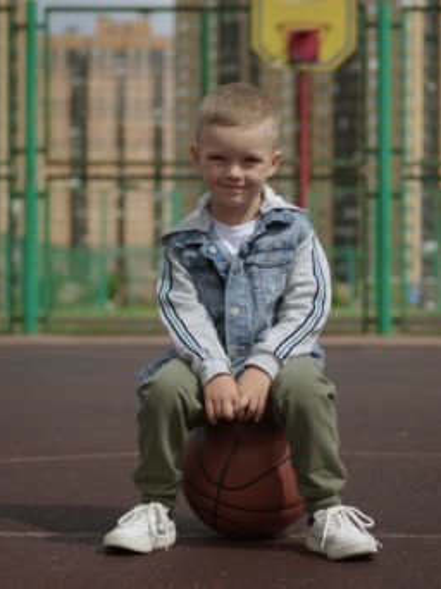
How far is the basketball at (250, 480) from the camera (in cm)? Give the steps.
Opposite edges: (182, 489), (299, 490)
Actual size ≈ 30.0 cm
Apparent size = √((299 - 182)² + (490 - 489)²) = 117 px
Focal length ≈ 1310 px
Distance = focal length × actual size / apparent size = 1310 × 30.0 / 117 = 335.9 cm
